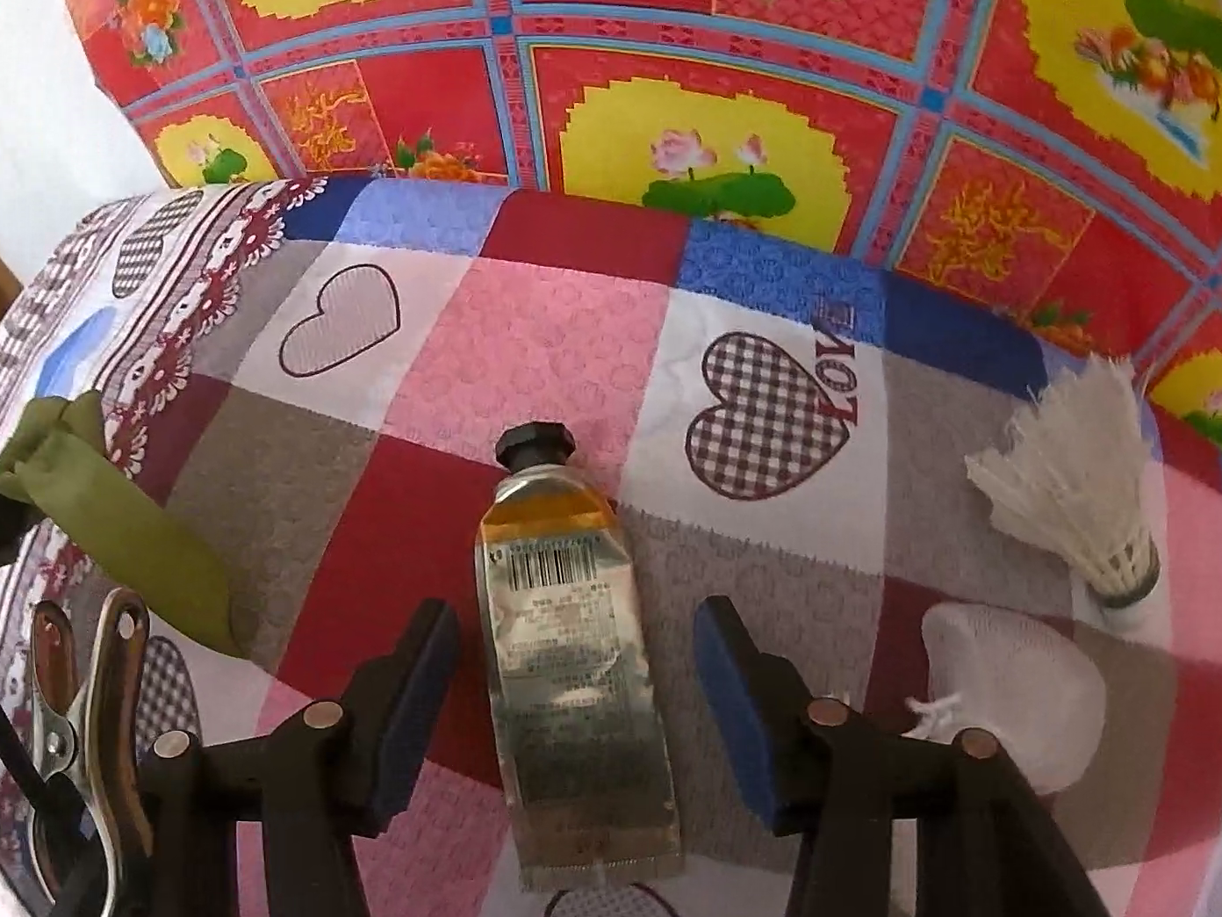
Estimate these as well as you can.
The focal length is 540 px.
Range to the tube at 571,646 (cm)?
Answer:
The depth is 11.5 centimeters.
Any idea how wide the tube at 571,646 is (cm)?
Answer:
Close to 3.5 centimeters.
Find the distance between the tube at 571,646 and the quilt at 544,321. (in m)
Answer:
Looks like 0.104 meters.
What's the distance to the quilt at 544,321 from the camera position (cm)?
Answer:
Around 17.1 centimeters.
